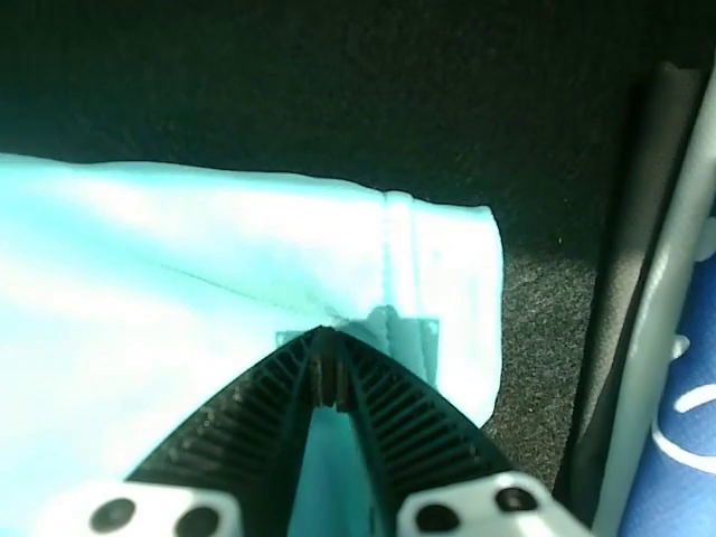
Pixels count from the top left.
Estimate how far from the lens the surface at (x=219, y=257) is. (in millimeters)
133 mm
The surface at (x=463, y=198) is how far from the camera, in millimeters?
143 mm
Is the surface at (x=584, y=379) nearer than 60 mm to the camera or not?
nope
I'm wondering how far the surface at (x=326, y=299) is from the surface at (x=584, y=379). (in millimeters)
79 mm
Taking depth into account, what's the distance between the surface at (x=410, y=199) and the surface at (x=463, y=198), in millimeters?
18 mm
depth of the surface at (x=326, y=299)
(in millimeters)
135 mm
